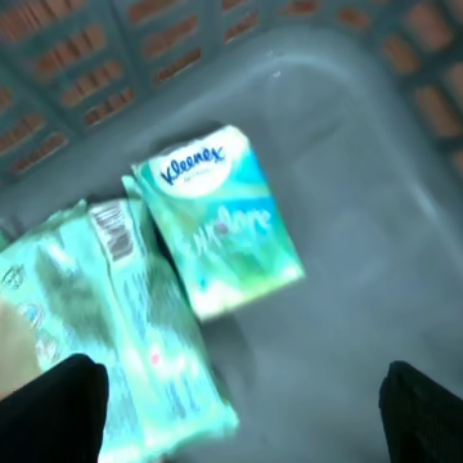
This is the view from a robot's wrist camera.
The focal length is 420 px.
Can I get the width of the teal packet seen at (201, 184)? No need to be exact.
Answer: about 5 centimeters
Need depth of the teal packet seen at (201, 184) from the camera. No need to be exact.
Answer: about 18 centimeters
